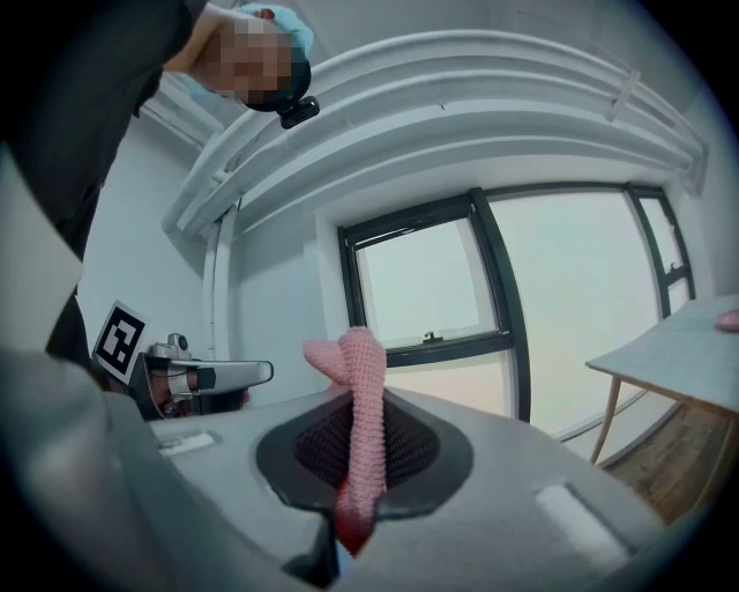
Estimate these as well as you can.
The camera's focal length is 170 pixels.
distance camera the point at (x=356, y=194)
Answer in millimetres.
Around 856 millimetres
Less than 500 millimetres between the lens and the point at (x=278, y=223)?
No
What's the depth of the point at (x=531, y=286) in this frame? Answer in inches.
Around 31.1 inches
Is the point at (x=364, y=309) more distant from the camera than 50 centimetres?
Yes
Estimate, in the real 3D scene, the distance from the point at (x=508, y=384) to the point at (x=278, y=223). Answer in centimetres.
Around 173.3 centimetres
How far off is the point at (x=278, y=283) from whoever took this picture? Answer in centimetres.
Around 95.5 centimetres
